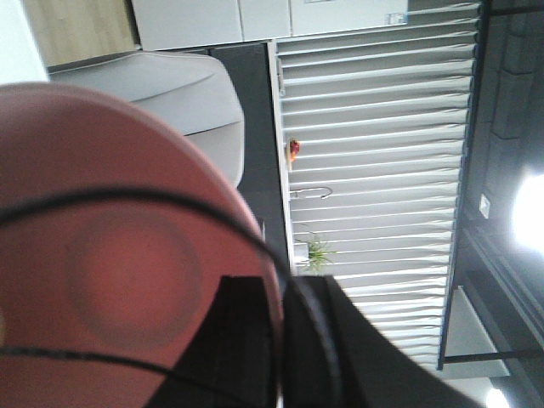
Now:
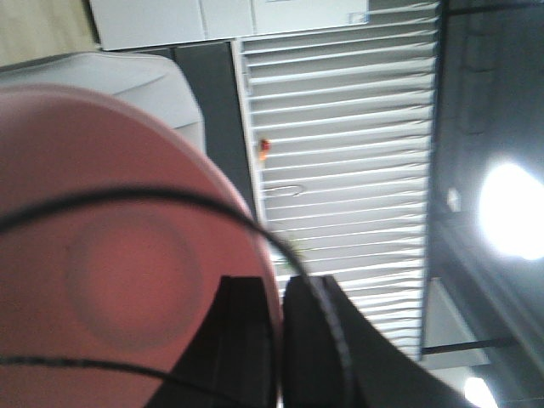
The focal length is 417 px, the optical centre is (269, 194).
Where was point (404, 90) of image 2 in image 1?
[439, 93]
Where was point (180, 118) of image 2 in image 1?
[222, 117]
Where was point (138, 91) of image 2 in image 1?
[186, 90]
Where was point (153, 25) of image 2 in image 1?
[191, 23]
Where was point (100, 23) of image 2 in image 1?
[140, 20]
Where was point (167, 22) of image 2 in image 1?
[205, 20]
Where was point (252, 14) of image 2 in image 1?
[288, 14]
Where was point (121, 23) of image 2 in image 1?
[160, 20]
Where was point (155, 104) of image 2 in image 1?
[202, 103]
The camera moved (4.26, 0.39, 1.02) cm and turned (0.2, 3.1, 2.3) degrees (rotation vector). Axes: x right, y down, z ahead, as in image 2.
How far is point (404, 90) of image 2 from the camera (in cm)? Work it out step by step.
Match in image 1: (439, 93)
Lens distortion: small
Corrected for the turn = (439, 93) rotated by (-0.2, -3.1, -2.3) degrees = (409, 90)
Parallax in x = 409 - 404 = 5 px, too small to triangulate
Depth ≈ 378.8 cm
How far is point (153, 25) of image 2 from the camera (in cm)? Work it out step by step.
Match in image 1: (191, 23)
Lens distortion: small
Corrected for the turn = (191, 23) rotated by (-0.2, -3.1, -2.3) degrees = (161, 26)
Parallax in x = 161 - 153 = 8 px, too small to triangulate
Depth ≈ 287.1 cm
